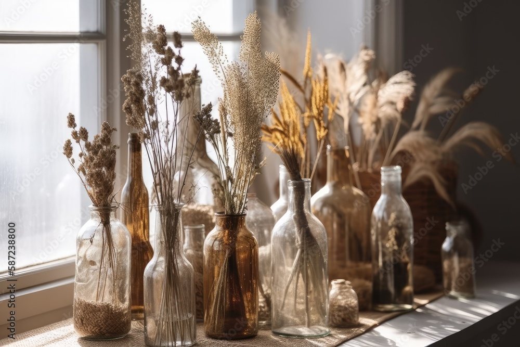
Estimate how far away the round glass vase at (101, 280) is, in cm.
186.3
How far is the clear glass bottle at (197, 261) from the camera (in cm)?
197.1
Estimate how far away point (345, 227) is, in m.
2.12
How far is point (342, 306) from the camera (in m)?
1.96
